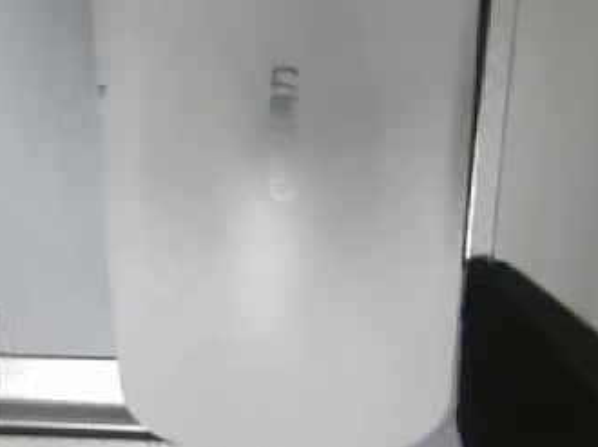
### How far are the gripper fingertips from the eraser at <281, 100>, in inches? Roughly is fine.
about 2 in

